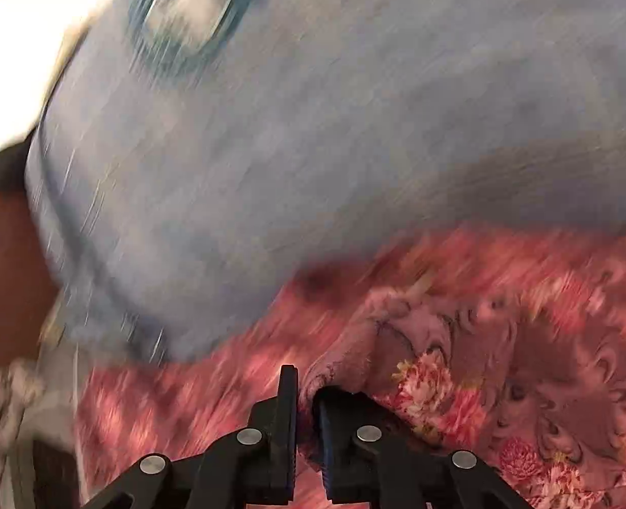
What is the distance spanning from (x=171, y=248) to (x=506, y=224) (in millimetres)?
323

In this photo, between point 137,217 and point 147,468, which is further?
point 137,217

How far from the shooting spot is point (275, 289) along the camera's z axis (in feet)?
0.99

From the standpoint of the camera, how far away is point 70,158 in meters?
0.32

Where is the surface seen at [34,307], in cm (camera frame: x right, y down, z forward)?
(-60.0, 9.4, 46.8)

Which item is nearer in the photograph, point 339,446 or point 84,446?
point 339,446

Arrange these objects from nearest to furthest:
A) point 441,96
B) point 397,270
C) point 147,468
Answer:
point 147,468, point 441,96, point 397,270

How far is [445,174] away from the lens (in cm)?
20.1

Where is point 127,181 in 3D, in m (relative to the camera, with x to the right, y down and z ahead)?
(-0.207, -0.089, 0.302)

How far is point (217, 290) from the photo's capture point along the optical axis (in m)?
0.33

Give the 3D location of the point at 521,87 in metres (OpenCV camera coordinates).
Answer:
(0.139, -0.115, 0.152)

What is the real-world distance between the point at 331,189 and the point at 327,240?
0.146 feet

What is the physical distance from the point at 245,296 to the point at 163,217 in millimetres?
124

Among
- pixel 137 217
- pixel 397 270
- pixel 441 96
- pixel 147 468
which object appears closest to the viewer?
pixel 147 468

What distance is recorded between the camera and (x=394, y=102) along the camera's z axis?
19.2 centimetres

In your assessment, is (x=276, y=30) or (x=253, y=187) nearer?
(x=276, y=30)

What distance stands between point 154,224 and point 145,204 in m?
0.03

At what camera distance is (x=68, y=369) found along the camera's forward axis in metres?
0.39

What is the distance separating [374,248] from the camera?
0.25 metres

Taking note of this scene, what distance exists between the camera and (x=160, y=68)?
22.8 cm

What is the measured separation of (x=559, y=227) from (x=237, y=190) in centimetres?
26.7

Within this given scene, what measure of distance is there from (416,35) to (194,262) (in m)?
0.30

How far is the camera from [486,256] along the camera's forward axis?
0.20 meters
